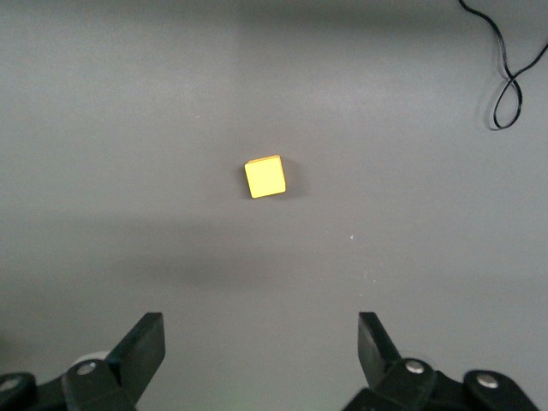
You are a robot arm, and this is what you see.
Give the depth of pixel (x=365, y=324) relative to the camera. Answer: 138mm.
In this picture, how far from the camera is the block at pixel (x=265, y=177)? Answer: 474mm.
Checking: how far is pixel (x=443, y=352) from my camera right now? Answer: 589mm.
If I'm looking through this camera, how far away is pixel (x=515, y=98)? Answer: 492mm.
